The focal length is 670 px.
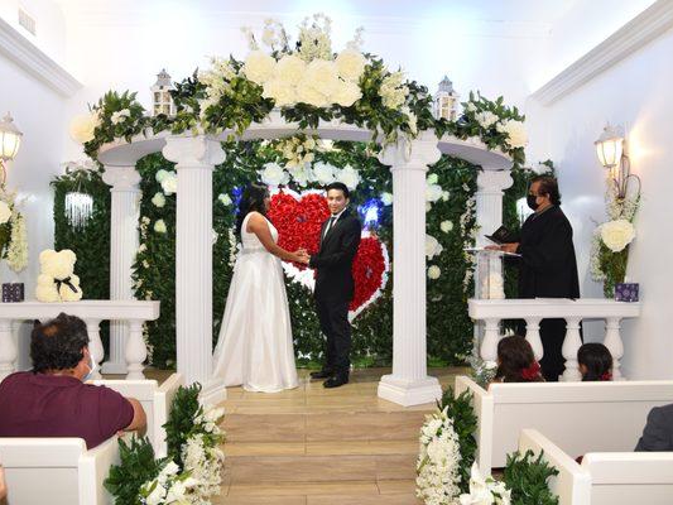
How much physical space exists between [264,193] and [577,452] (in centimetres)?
405

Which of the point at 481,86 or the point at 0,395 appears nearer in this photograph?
the point at 0,395

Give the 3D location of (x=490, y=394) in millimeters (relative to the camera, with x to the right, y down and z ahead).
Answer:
(911, 840, 3981)

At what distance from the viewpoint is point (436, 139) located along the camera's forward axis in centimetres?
618

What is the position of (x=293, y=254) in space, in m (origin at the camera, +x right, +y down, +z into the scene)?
(-0.43, 0.02, 6.81)

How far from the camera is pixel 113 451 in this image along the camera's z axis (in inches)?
119

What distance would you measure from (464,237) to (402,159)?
7.86 ft

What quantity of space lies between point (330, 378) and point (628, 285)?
3.04 metres

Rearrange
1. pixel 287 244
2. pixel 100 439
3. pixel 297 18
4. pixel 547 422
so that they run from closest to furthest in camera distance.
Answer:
pixel 100 439, pixel 547 422, pixel 287 244, pixel 297 18

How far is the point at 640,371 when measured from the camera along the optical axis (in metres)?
6.41

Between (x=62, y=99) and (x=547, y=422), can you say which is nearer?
(x=547, y=422)

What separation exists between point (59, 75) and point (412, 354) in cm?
573

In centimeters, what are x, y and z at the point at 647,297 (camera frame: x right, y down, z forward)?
(289, 42, 627)

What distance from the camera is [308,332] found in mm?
7980

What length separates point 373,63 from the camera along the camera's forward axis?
5.70 meters

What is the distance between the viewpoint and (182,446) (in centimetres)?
414

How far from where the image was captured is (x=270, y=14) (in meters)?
9.41

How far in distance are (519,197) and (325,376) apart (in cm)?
338

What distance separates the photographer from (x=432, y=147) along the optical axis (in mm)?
6184

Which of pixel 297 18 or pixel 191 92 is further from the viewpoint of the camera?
pixel 297 18

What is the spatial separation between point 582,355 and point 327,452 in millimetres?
2008

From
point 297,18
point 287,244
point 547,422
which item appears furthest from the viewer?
point 297,18

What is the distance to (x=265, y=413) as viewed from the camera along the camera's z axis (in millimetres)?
5628
